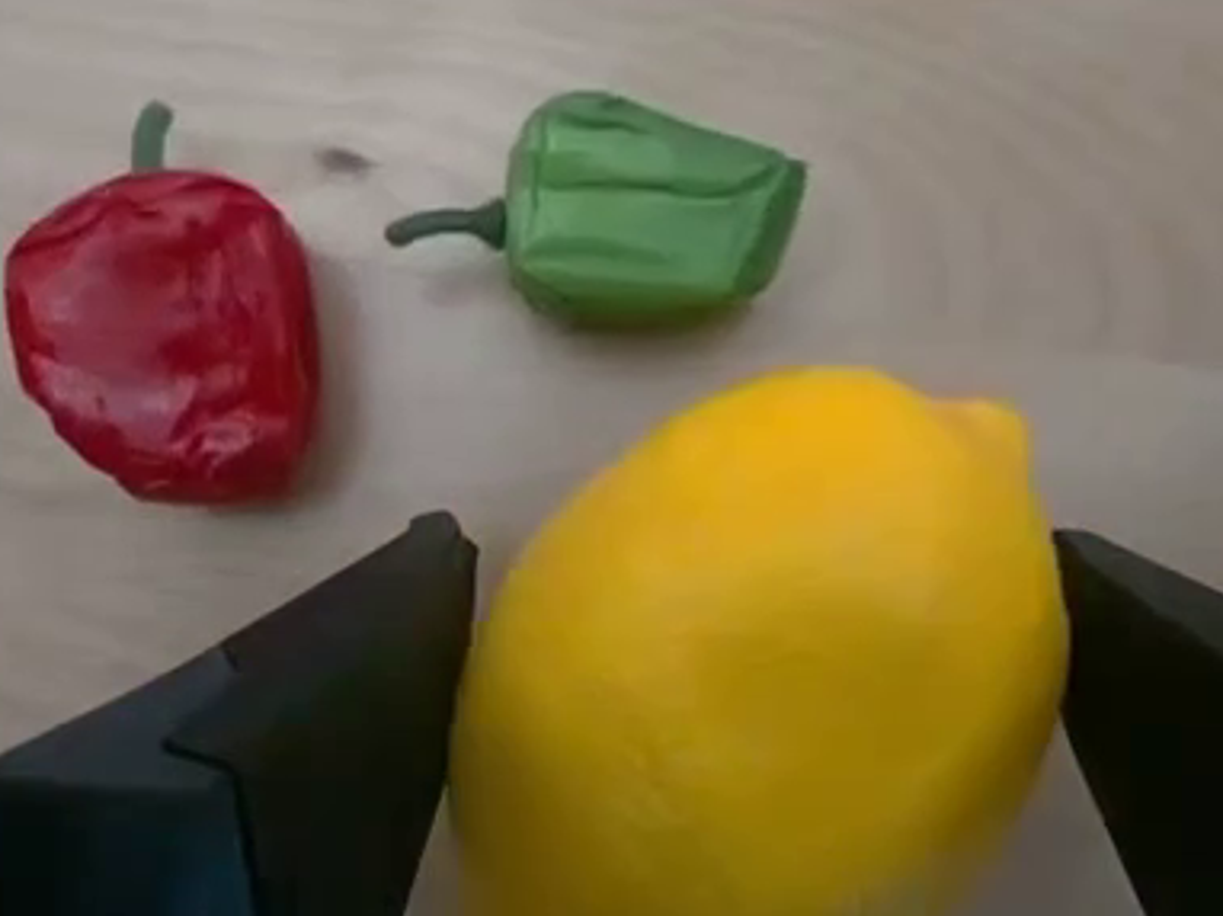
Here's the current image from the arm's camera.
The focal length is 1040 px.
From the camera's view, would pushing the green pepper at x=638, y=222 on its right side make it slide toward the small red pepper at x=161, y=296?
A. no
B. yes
B
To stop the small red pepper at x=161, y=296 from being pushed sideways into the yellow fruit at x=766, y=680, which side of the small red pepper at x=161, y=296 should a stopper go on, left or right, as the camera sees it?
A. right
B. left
A
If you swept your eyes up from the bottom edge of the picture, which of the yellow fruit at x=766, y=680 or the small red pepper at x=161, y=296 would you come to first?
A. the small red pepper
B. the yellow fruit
B
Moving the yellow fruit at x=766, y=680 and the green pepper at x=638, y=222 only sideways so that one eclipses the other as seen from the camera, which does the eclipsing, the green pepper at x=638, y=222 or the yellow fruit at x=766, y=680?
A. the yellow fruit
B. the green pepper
A
